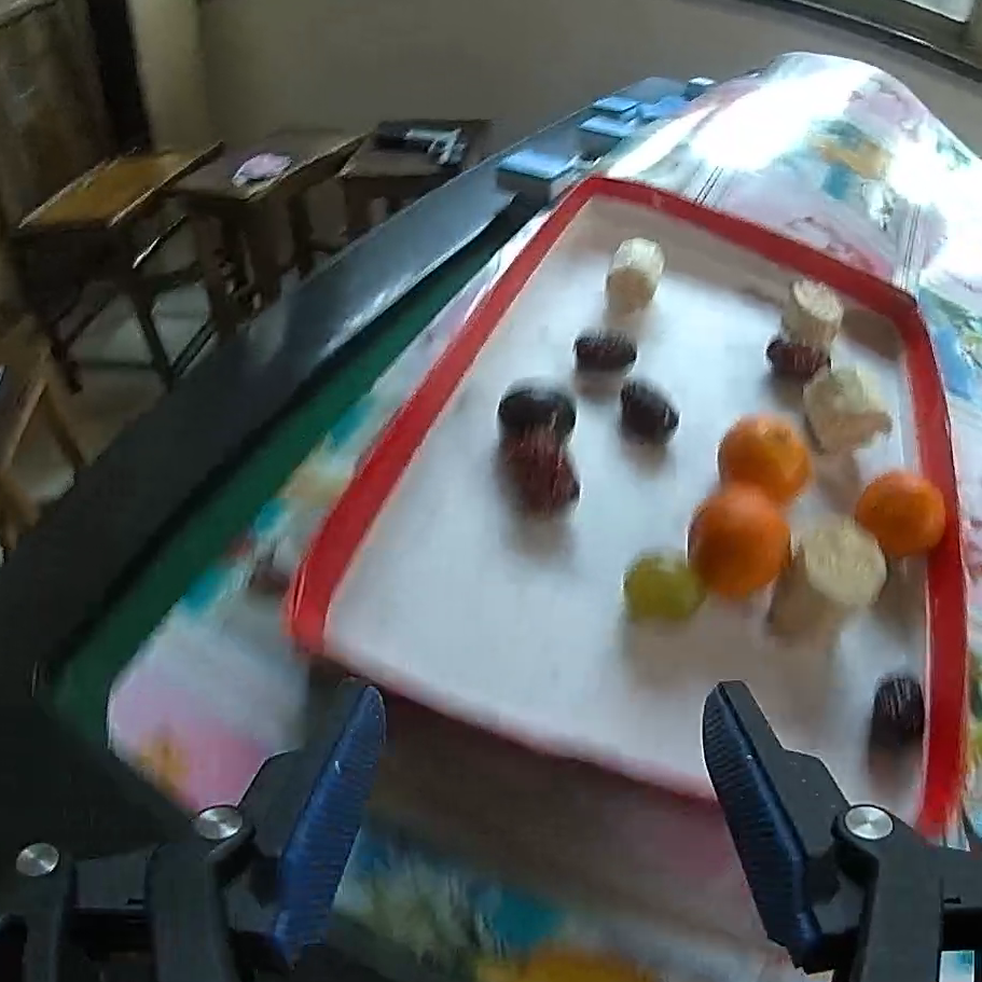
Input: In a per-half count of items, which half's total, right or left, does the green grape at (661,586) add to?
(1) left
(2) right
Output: 2
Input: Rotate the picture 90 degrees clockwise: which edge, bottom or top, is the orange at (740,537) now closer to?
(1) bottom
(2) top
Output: 1
